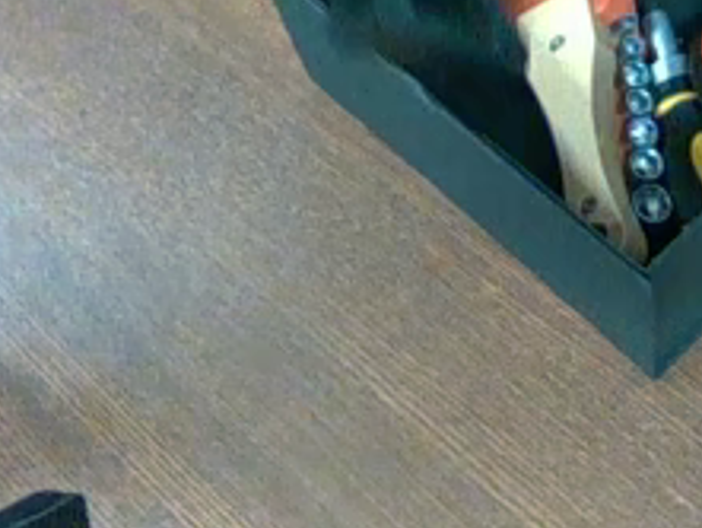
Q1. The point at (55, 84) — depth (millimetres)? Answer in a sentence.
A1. The point at (55, 84) lies at roughly 501 mm from the camera.

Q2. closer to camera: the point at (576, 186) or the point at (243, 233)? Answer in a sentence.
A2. Between the point at (243, 233) and the point at (576, 186), the nearer to the camera turns out to be the point at (576, 186).

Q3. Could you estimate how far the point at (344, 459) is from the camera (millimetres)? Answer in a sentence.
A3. Along the camera's viewing axis, the point at (344, 459) is 384 mm out.

